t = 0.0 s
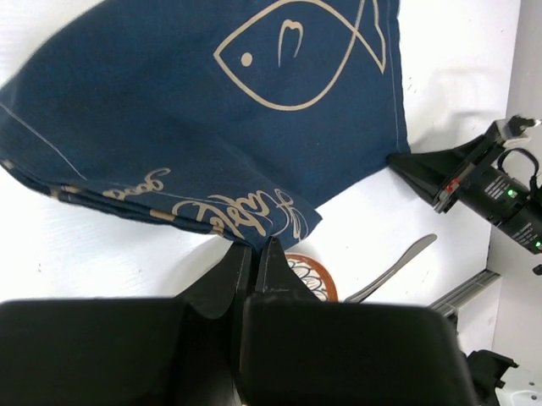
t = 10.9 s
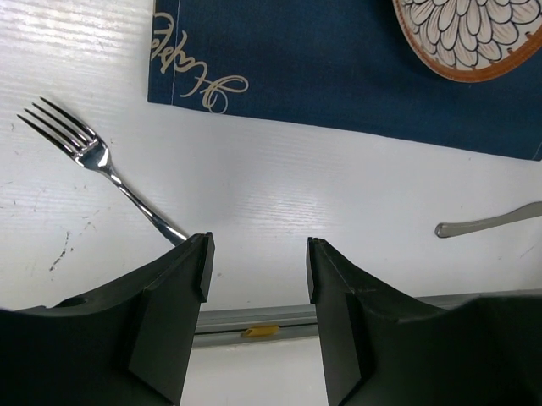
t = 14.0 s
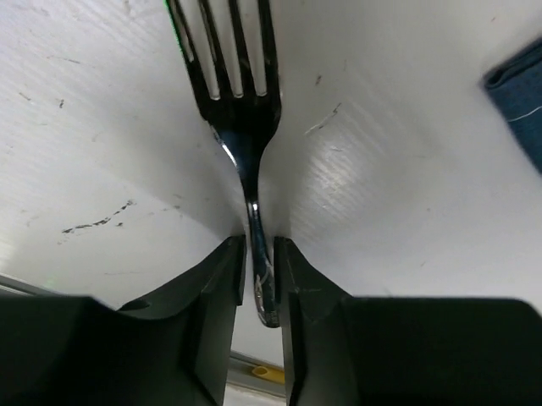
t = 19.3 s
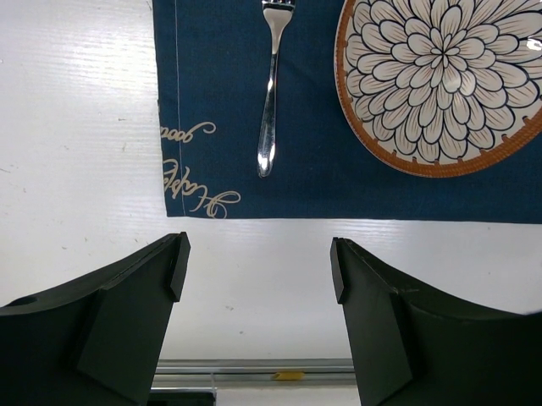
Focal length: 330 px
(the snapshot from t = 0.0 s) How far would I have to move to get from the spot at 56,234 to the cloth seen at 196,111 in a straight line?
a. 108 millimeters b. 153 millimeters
b
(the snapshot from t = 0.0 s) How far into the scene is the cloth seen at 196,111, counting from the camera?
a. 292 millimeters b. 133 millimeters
a
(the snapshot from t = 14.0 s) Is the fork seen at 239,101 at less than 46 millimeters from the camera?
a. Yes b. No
b
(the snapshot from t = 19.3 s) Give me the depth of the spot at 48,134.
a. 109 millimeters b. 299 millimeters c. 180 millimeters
b
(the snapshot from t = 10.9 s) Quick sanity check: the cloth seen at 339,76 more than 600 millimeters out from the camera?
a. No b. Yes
a
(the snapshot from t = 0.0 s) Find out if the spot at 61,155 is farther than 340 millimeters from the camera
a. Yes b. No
b
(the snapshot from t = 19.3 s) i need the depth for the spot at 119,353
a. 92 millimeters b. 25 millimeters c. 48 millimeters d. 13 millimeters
a
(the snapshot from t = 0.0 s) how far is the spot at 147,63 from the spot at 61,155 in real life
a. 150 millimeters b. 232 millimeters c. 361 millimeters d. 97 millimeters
d
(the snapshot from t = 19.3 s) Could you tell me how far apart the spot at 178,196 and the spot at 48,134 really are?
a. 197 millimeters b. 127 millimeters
b
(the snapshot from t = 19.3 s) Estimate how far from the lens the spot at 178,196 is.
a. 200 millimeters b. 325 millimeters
b
